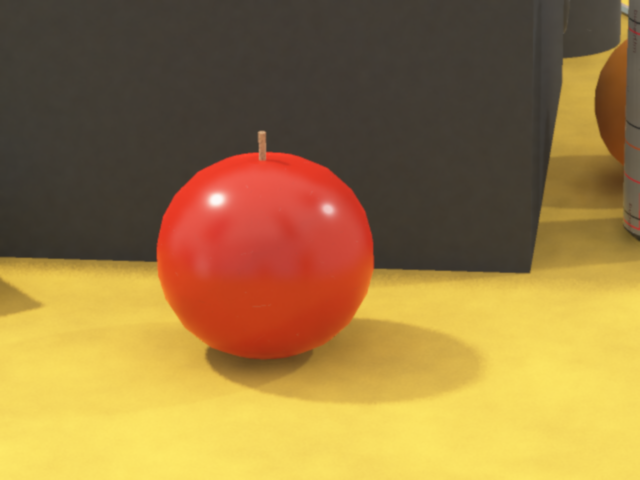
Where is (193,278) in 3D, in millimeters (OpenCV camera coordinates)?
(-44, 14, 793)

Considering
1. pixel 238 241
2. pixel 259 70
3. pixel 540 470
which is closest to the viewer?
pixel 540 470

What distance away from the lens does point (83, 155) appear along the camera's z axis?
3.011 ft

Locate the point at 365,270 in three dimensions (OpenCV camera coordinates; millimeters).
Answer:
(16, 11, 808)

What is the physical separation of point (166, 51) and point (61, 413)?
7.15 inches

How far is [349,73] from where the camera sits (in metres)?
0.891

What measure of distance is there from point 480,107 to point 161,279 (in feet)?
0.511

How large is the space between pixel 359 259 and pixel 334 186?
0.028m

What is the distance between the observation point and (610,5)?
4.077ft

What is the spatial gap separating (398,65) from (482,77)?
0.033 meters

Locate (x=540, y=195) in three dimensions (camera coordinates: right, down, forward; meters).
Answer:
(0.095, -0.019, 0.976)

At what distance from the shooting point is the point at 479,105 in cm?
88.7

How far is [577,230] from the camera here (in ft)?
3.139

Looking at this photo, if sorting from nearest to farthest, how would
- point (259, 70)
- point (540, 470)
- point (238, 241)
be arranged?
1. point (540, 470)
2. point (238, 241)
3. point (259, 70)

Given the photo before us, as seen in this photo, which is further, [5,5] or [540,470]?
[5,5]

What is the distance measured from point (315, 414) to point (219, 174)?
3.72 inches

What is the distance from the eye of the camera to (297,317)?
0.792 m

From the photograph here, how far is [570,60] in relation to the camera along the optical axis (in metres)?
1.231

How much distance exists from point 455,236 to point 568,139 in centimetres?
19.7

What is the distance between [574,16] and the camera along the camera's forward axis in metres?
1.229

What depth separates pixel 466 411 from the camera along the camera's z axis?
77.5 cm
